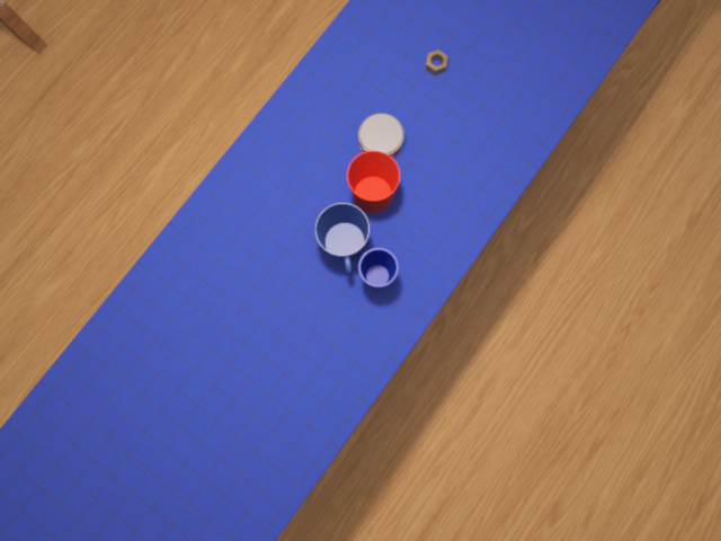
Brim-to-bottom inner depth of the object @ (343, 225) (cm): 9.4 cm
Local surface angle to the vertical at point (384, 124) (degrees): 90°
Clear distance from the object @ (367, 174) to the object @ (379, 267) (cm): 7.9 cm
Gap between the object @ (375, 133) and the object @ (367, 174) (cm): 2.7 cm
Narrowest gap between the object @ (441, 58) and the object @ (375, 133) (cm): 12.8 cm
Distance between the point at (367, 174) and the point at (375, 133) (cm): 7.6 cm
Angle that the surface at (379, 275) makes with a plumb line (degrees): 90°
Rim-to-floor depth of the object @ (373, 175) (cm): 10.2 cm
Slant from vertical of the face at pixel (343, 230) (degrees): 89°
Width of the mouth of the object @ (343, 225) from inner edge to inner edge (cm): 8.8 cm
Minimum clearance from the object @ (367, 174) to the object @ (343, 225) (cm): 1.6 cm
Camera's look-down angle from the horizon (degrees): 80°
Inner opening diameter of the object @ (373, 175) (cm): 8.6 cm
